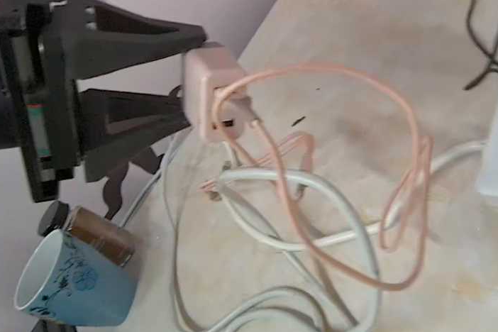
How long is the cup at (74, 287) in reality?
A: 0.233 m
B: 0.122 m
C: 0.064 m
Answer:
B
